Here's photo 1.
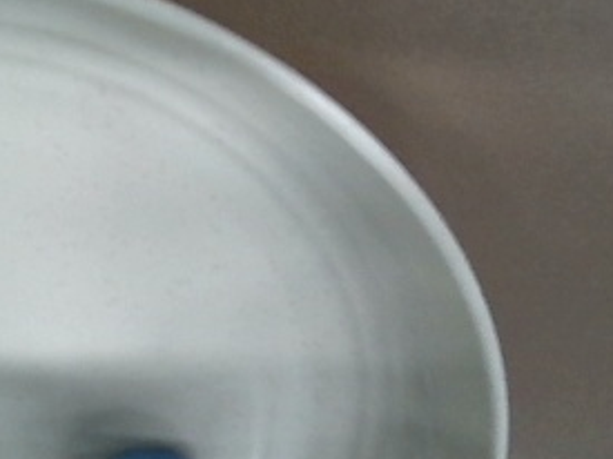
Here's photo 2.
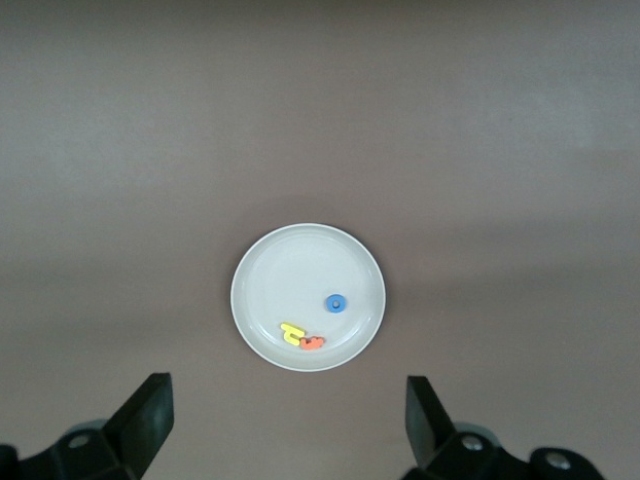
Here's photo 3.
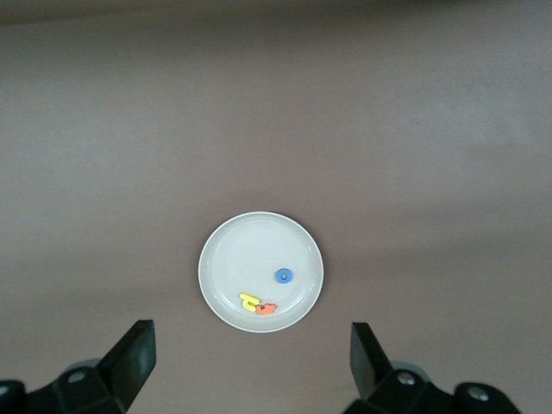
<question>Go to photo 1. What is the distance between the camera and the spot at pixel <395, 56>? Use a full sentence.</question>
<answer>As far as I can tell, the spot at pixel <395, 56> is 144 mm from the camera.</answer>
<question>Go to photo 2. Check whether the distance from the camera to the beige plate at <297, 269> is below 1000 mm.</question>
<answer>Yes.</answer>
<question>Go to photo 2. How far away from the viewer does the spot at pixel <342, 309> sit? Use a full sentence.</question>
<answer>In camera coordinates, the spot at pixel <342, 309> has a depth of 528 mm.</answer>
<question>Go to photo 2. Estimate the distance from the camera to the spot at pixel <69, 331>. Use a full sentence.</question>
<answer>The spot at pixel <69, 331> sits 537 mm from the camera.</answer>
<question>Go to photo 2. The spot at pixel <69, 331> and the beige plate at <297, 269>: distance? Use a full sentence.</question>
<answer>The beige plate at <297, 269> lies at a distance from the spot at pixel <69, 331> of about 324 mm.</answer>
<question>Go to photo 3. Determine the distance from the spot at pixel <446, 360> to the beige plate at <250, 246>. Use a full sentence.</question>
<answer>The segment joining the spot at pixel <446, 360> and the beige plate at <250, 246> has a length of 389 mm.</answer>
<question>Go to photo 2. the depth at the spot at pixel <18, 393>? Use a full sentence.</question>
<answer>In camera coordinates, the spot at pixel <18, 393> has a depth of 550 mm.</answer>
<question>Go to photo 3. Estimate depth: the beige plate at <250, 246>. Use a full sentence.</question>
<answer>The camera's distance to the beige plate at <250, 246> comes out to 541 mm.</answer>
